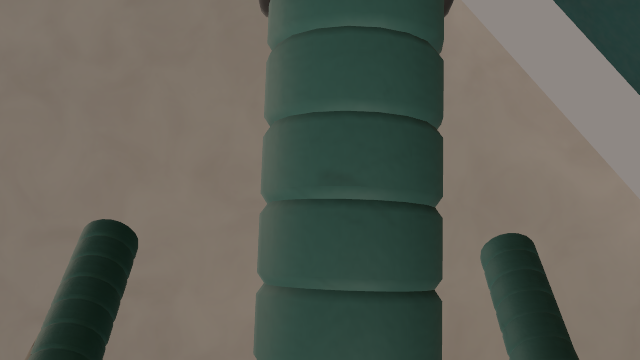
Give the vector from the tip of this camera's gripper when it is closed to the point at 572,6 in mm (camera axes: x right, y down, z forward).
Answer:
(970, -660, 2126)

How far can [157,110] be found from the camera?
310.0 centimetres

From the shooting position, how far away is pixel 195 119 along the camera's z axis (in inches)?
121.60

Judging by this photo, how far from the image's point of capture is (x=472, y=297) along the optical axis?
2976 mm

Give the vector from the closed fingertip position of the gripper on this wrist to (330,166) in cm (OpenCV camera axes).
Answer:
(0.1, 0.5, -9.2)

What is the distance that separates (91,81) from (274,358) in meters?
3.357

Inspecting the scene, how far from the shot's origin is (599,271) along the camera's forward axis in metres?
2.956

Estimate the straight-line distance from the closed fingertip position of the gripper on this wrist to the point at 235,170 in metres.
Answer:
2.967

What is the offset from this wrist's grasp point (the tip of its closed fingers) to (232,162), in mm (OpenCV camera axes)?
(-456, -85, 2937)

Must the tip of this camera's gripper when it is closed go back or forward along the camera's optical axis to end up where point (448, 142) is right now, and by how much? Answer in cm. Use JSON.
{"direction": "forward", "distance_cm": 289.4}

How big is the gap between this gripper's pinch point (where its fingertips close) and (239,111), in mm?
3001

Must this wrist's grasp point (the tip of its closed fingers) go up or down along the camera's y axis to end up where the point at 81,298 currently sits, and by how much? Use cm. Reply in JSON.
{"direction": "down", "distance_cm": 3.2}

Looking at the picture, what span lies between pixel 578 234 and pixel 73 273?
3.159 m

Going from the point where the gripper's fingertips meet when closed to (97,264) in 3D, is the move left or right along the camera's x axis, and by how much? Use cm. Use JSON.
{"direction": "left", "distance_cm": 5.0}

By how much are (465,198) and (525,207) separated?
305mm

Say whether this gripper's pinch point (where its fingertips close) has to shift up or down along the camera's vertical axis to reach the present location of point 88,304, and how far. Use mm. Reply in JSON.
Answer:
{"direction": "down", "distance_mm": 33}

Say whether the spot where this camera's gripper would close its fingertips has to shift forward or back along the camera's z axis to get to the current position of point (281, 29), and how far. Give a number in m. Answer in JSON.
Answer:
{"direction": "back", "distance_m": 0.088}

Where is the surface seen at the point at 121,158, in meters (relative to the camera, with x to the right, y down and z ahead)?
(-1.045, -0.113, 3.094)

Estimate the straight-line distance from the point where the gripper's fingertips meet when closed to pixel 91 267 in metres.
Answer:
0.057

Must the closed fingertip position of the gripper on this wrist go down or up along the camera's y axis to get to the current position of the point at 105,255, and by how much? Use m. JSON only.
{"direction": "down", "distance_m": 0.024}
